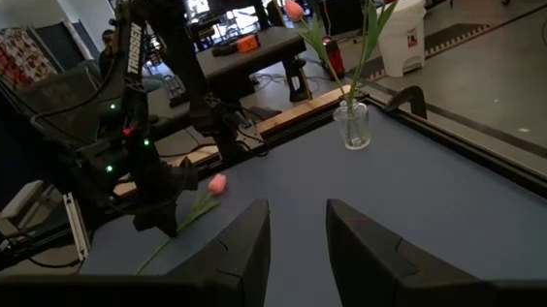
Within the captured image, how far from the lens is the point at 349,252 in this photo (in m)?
0.082

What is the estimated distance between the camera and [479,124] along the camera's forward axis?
199.5 cm

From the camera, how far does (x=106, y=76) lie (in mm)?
512

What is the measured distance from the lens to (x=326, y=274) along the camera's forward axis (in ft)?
1.402

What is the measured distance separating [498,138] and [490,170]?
1650mm

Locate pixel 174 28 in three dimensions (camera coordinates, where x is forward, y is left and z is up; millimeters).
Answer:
(604, 191, 240)

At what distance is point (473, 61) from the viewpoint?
2743 mm

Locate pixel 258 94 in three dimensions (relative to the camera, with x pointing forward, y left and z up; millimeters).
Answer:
(3586, 172, 668)

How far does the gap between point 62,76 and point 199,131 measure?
1.151 meters

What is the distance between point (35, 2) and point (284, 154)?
231.76 inches

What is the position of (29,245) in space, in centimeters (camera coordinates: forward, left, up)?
(74.3, 58.8, -22.2)

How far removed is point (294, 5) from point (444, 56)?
9.653 feet

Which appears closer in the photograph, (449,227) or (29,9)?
(449,227)

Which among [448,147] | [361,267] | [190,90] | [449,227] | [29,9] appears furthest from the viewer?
[29,9]

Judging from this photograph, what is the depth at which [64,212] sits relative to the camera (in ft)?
2.574

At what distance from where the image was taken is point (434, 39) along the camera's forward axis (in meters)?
3.499

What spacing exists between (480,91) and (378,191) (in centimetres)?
228.9

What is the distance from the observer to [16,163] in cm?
251.5

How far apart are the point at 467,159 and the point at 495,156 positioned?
0.133ft

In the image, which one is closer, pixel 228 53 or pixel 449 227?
pixel 449 227

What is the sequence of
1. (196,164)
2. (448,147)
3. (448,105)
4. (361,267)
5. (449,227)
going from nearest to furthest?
(361,267), (449,227), (448,147), (196,164), (448,105)

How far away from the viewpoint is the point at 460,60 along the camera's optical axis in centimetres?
285.7

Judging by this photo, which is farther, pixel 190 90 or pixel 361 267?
pixel 190 90
